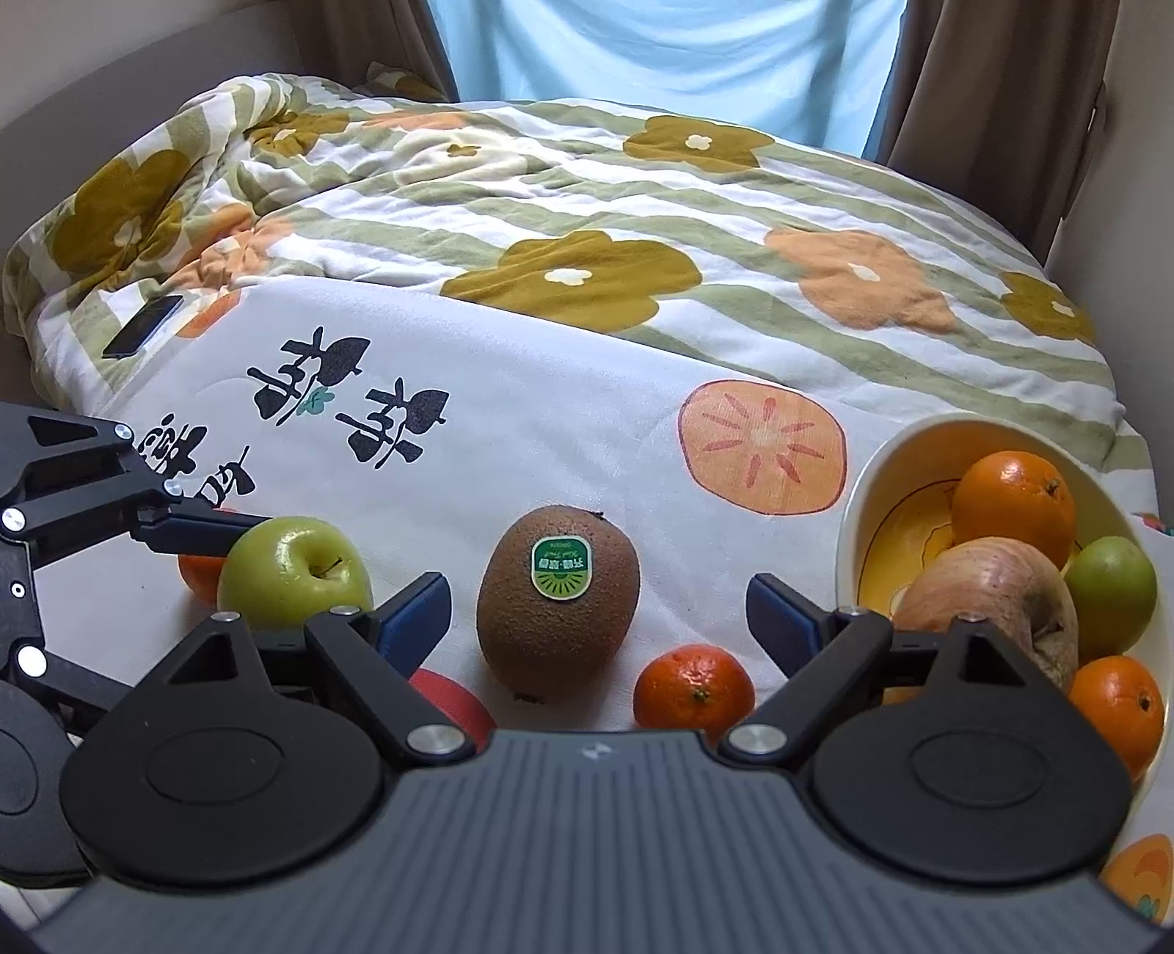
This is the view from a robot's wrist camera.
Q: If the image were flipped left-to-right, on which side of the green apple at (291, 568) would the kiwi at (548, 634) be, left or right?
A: left
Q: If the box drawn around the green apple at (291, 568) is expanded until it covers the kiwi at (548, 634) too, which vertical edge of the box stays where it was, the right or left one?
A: left
